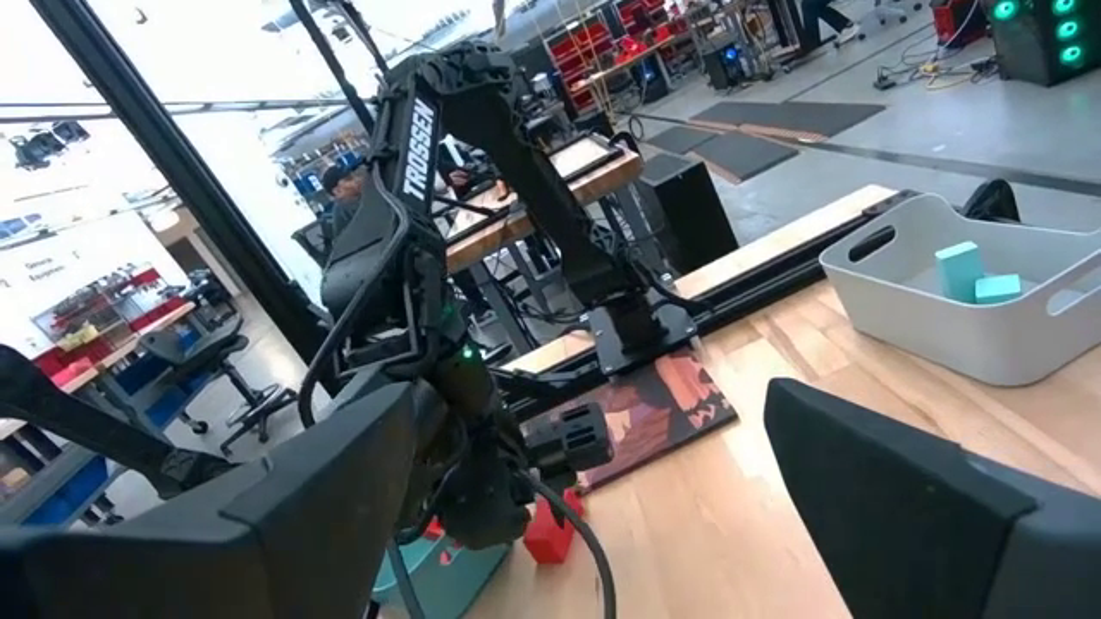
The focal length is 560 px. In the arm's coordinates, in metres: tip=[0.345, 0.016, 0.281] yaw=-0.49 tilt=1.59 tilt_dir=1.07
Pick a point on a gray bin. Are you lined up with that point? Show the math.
Gray bin: at (1003, 343)
Where the gripper would land, going straight down: below the image
Gap right in the image: about 0.228 m
Gap up in the image: about 0.260 m
Image right, in the arm's axes = (cos(yaw), sin(yaw)) = (cos(-0.49), sin(-0.49)) = (0.882, -0.471)
Image up, in the arm's axes = (-sin(yaw), cos(yaw)) = (0.471, 0.882)
Move = gap right * image right + gap up * image up = 0.228 * (0.882, -0.471) + 0.260 * (0.471, 0.882) = (0.324, 0.122) m
Target = tip + move = (0.345, 0.016) + (0.324, 0.122) = (0.669, 0.138) m
Distance to move = sqrt(0.324^2 + 0.122^2) = 0.346 m
Lined up (within 0.02 m)? 0.346 >= 0.02, so no
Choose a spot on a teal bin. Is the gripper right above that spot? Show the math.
Teal bin: at (453, 569)
Where the gripper would land, going straight down: below the image
Gap right in the image: about -0.233 m
Gap up in the image: about 0.280 m
Image right, in the arm's axes = (cos(yaw), sin(yaw)) = (cos(-0.49), sin(-0.49)) = (0.882, -0.471)
Image up, in the arm's axes = (-sin(yaw), cos(yaw)) = (0.471, 0.882)
Move = gap right * image right + gap up * image up = -0.233 * (0.882, -0.471) + 0.280 * (0.471, 0.882) = (-0.074, 0.357) m
Target = tip + move = (0.345, 0.016) + (-0.074, 0.357) = (0.271, 0.373) m
Distance to move = sqrt((-0.074)^2 + 0.357^2) = 0.365 m
Lined up (within 0.02 m)? 0.365 >= 0.02, so no
